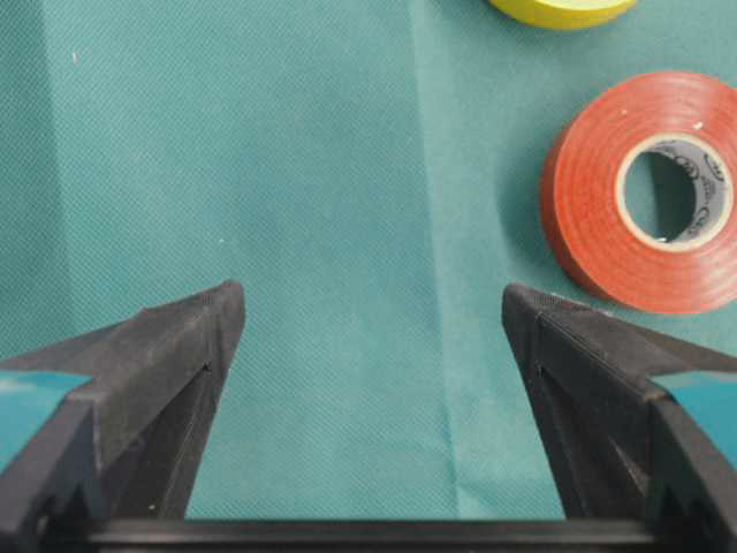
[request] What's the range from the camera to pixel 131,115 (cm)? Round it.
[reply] Somewhere near 23 cm.
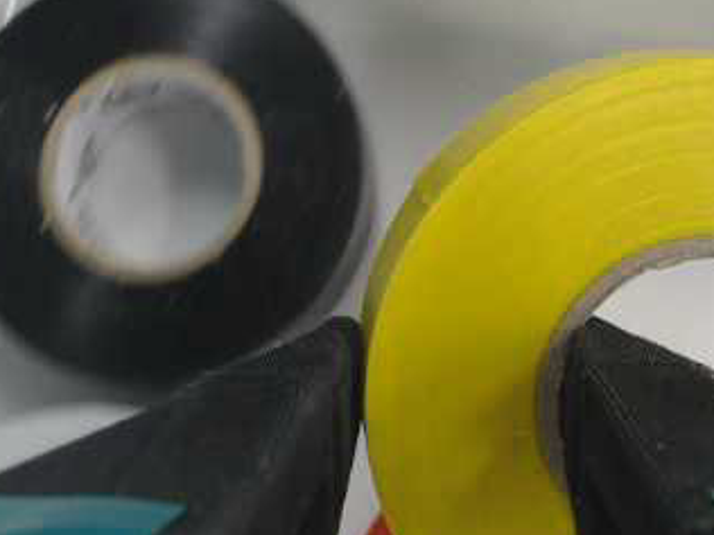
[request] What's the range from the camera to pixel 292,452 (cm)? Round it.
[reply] Somewhere near 12 cm.
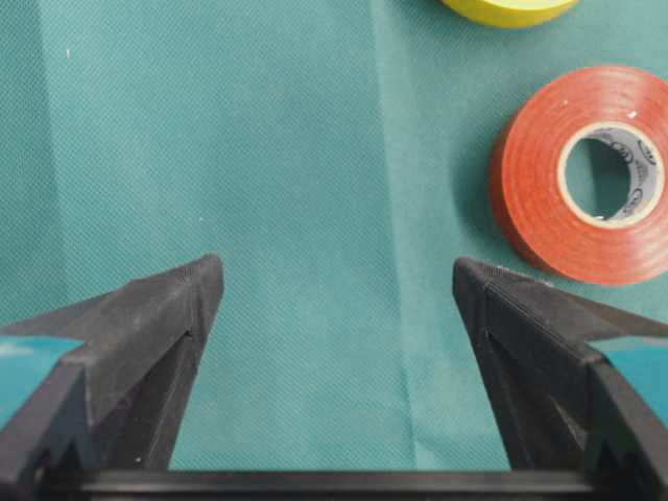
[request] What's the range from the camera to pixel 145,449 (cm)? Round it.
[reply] Somewhere near 12 cm.
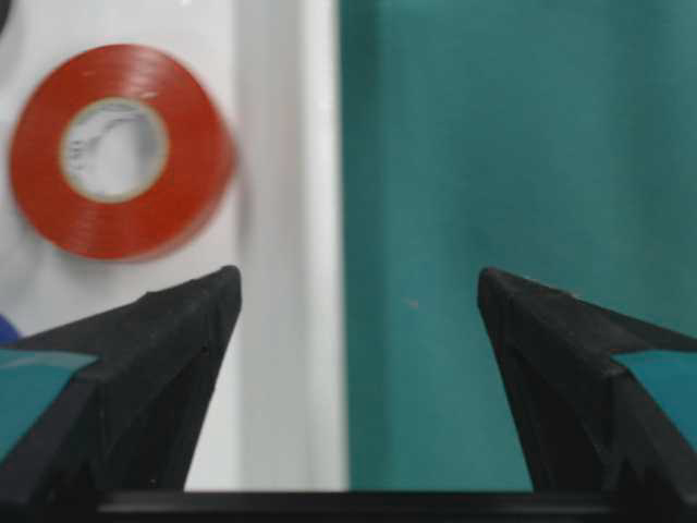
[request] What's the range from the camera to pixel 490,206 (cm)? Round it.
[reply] Somewhere near 24 cm.
